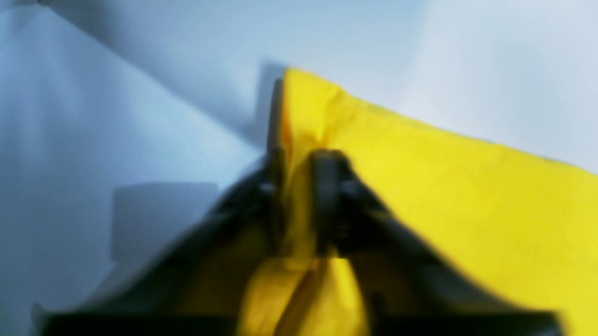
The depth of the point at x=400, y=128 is 13 centimetres.
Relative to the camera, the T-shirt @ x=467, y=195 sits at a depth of 13 centimetres.
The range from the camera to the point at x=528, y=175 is 13 centimetres.
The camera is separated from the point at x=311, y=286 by 12 centimetres.
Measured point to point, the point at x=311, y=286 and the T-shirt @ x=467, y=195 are 9 centimetres apart.
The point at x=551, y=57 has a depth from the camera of 14 centimetres.
